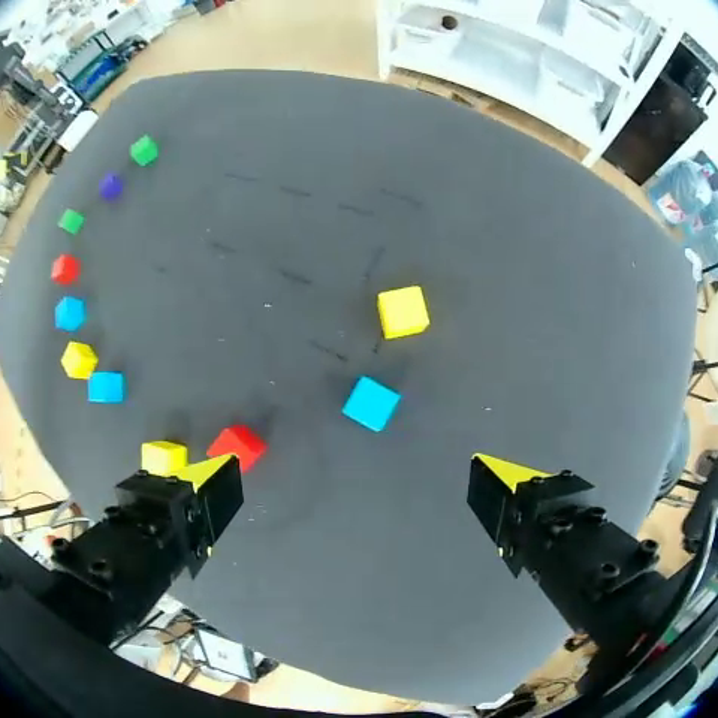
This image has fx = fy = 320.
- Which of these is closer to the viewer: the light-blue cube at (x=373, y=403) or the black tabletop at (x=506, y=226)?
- the light-blue cube
